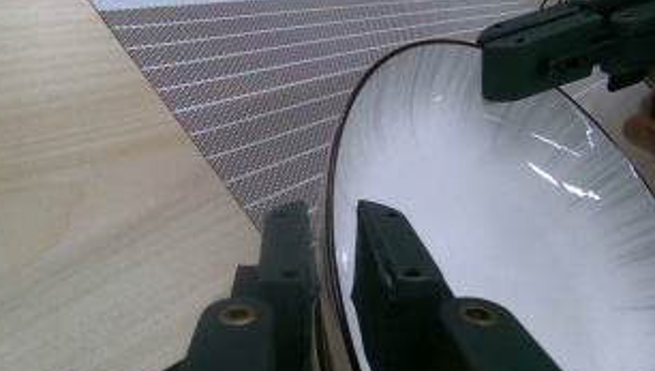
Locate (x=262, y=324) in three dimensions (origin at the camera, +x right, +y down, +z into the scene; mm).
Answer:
(-10, 20, 66)

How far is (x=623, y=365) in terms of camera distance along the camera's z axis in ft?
0.613

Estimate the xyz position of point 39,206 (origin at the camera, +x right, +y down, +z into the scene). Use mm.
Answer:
(-91, 7, 139)

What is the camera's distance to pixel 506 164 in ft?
0.653

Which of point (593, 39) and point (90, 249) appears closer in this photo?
point (90, 249)

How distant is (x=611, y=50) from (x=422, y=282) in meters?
0.147

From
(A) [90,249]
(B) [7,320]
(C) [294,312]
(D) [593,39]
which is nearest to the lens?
(C) [294,312]

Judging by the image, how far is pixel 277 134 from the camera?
21.1cm

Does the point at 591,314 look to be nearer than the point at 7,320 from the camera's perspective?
No

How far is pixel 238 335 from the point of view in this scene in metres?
0.063

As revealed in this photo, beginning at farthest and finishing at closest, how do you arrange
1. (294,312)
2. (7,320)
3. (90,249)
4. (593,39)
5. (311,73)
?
(311,73), (593,39), (90,249), (7,320), (294,312)

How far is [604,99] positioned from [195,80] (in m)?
0.261

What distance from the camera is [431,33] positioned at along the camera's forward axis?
35.4 cm

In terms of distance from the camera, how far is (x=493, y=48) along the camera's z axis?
17.5 cm

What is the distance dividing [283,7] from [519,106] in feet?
0.490

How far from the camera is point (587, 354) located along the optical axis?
0.619 ft

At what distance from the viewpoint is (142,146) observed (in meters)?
0.172

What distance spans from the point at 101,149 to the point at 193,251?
0.051m

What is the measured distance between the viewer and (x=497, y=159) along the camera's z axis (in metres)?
0.198

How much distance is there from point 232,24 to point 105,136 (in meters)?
0.107

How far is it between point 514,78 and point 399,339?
0.442 ft

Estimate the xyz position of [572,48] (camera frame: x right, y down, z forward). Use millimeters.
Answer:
(87, -49, 177)

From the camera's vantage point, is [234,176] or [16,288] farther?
[234,176]
